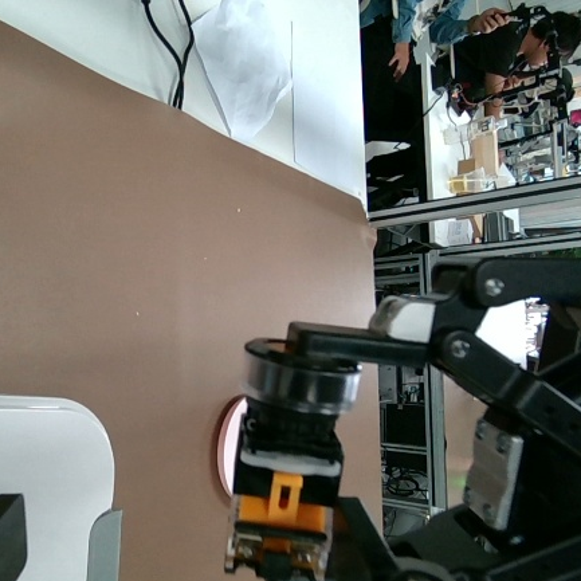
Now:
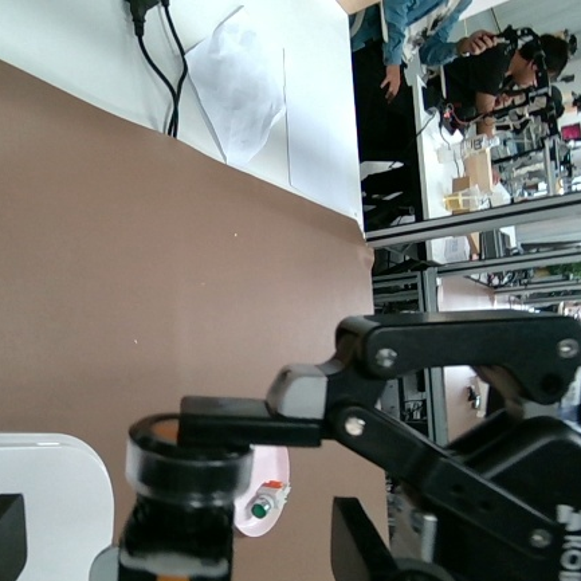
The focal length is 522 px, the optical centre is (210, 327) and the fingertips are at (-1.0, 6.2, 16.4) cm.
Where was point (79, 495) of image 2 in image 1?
[82, 462]
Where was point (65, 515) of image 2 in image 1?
[67, 480]
